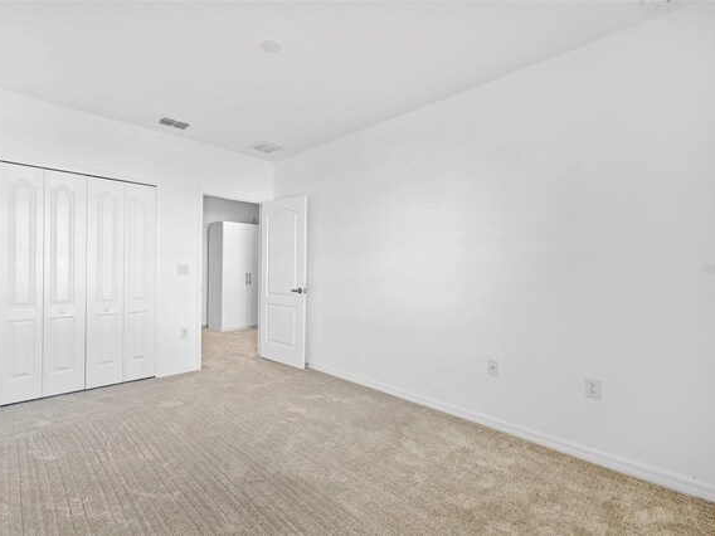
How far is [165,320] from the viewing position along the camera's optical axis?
432cm

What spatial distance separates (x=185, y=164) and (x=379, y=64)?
272cm

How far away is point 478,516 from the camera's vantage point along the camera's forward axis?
1.97 meters

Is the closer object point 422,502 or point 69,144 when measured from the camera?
point 422,502

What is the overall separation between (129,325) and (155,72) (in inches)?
101

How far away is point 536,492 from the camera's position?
7.22 ft

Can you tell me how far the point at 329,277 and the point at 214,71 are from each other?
245 centimetres

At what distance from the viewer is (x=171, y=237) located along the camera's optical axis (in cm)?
436

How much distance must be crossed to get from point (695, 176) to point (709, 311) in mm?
765

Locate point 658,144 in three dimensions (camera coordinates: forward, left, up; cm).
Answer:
(237, -181, 75)

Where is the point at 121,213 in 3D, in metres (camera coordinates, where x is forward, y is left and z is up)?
(3.98, 2.51, 0.58)

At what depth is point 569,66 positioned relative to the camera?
2.73m

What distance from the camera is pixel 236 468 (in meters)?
2.35

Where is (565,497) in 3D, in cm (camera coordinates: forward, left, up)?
(216, -115, -127)

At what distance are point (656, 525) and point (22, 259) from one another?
16.1 feet

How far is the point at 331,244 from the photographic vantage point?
455 cm

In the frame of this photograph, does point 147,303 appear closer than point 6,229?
No

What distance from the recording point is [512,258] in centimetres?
298

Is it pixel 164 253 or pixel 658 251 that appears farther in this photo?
pixel 164 253

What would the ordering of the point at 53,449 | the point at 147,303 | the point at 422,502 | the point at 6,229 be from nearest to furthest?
the point at 422,502
the point at 53,449
the point at 6,229
the point at 147,303

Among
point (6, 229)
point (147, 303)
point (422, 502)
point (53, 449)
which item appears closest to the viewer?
point (422, 502)

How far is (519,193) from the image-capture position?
117 inches

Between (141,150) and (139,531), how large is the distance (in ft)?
12.0
